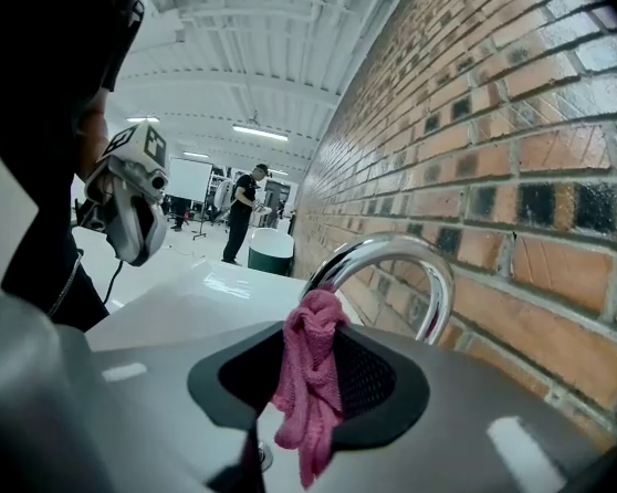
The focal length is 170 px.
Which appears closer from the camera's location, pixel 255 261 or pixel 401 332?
pixel 401 332

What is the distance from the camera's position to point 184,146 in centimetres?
381.0

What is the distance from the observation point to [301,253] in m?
1.732

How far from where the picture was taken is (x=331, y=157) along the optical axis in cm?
132.2

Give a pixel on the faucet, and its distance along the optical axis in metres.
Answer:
[391,245], 0.113 metres

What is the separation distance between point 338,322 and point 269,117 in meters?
3.953

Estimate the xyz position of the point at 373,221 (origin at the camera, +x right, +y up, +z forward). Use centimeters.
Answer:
(18.2, 6.9, 44.9)

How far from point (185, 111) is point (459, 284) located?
16.521 feet

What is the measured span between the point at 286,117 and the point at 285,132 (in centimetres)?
52.2

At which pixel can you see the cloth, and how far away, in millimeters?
[311, 386], 90 millimeters

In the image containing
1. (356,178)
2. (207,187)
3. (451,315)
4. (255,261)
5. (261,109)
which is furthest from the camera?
(207,187)

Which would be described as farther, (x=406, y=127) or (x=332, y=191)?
(x=332, y=191)

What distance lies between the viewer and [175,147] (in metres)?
3.823

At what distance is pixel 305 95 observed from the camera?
192.2 cm

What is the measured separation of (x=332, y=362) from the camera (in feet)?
0.317

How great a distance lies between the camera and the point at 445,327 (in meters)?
0.126

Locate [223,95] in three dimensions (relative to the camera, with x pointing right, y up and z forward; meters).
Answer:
(-1.573, 2.769, 2.231)

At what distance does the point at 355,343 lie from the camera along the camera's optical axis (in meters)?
0.080

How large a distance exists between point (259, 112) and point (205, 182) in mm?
1861
